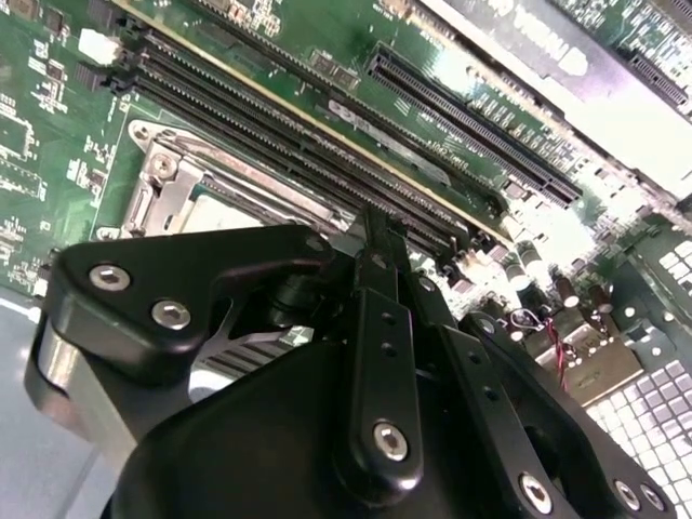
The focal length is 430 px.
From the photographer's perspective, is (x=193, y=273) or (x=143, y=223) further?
(x=143, y=223)

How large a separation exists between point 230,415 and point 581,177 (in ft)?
0.498

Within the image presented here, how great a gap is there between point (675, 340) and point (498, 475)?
0.143 metres

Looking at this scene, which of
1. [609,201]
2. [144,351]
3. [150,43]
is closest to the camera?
[144,351]

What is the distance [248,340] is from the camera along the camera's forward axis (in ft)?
0.342

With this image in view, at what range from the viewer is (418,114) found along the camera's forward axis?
0.148 meters

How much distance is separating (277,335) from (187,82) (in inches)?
3.64

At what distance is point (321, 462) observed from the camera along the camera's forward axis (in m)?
0.063

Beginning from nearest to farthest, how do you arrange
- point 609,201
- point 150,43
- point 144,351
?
point 144,351, point 150,43, point 609,201

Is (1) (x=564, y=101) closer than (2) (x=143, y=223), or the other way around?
(1) (x=564, y=101)

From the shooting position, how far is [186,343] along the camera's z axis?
0.226ft

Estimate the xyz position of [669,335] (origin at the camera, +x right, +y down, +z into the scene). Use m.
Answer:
(0.128, 0.031, 0.166)

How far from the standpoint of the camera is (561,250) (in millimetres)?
179

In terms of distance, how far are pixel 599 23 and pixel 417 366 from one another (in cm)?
11.7

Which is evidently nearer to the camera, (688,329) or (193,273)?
(193,273)

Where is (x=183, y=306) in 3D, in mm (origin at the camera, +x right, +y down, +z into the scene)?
(-28, 9, 74)

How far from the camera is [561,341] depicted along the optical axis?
0.621 ft

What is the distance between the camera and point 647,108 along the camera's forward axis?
0.250ft

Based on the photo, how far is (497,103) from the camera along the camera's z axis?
145mm

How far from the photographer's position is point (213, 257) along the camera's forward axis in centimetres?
8.9

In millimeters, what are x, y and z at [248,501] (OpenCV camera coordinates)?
(-12, 31, 54)
